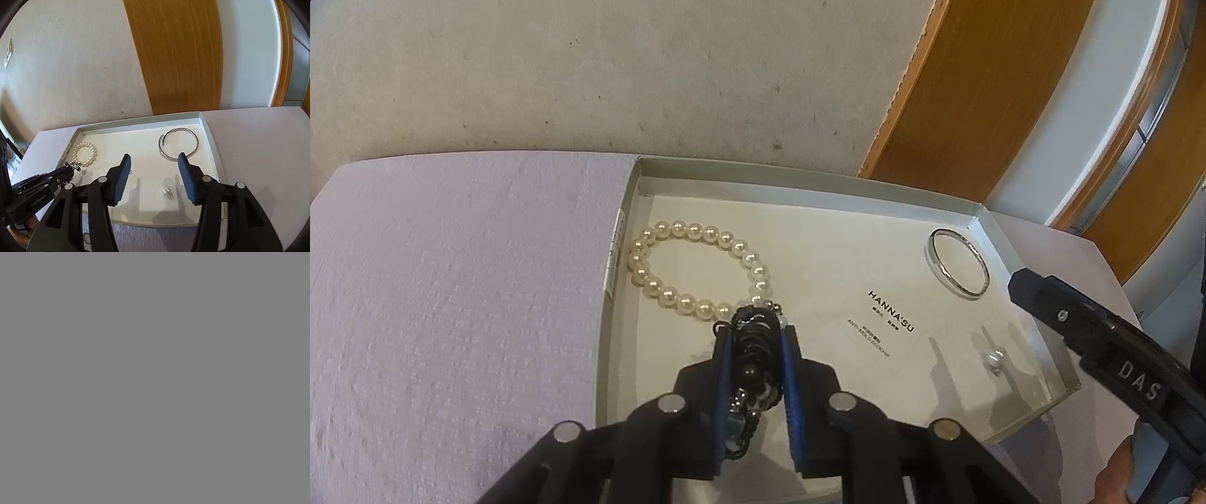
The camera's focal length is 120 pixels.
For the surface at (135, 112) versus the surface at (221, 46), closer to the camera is the surface at (221, 46).
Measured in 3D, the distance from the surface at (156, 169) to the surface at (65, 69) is 13 inches.
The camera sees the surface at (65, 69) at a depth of 9 inches.
